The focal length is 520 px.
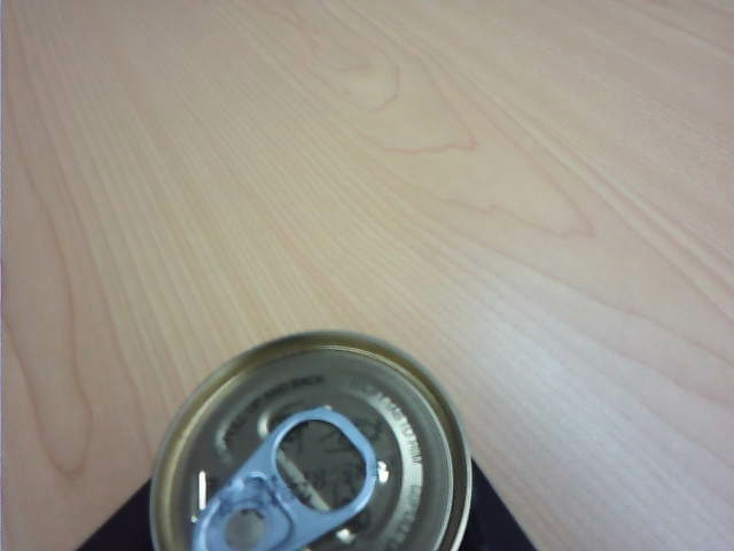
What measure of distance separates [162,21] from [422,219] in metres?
0.264

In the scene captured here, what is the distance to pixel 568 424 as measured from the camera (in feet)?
0.552

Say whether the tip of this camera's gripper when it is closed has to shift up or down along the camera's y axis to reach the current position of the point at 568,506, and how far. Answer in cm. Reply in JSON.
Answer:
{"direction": "down", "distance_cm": 3.1}

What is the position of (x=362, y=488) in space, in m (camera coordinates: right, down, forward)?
(-0.002, 0.036, 0.088)

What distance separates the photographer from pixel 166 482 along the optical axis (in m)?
0.088

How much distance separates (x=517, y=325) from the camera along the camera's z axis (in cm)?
19.2

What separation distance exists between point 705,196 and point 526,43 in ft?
0.477

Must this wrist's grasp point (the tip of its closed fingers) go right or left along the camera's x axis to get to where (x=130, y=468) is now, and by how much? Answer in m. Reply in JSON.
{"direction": "left", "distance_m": 0.069}

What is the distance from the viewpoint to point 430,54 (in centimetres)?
31.3

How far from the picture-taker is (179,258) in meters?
0.224

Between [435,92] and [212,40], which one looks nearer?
[435,92]

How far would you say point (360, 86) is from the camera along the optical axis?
0.974ft

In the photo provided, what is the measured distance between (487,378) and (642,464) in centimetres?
5.2

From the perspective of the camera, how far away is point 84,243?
0.234m

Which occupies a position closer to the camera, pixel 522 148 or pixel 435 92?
pixel 522 148

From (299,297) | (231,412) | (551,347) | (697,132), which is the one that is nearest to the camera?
(231,412)

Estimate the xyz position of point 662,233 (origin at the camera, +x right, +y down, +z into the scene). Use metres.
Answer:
(0.118, -0.016, 0.215)

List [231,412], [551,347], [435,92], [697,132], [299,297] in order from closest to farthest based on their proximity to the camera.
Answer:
[231,412] → [551,347] → [299,297] → [697,132] → [435,92]

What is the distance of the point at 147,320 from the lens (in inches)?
8.06

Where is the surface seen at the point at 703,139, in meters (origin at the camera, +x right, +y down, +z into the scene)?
(0.157, -0.064, 0.249)

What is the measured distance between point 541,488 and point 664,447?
4.1cm

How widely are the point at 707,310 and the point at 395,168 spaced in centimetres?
14.2

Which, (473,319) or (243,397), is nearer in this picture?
(243,397)

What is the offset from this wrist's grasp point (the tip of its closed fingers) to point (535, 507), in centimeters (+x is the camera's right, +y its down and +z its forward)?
(5.6, 3.1, 5.8)

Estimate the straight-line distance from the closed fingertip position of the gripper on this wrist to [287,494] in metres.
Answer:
0.009

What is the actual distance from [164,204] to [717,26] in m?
0.331

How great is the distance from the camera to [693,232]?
0.214 meters
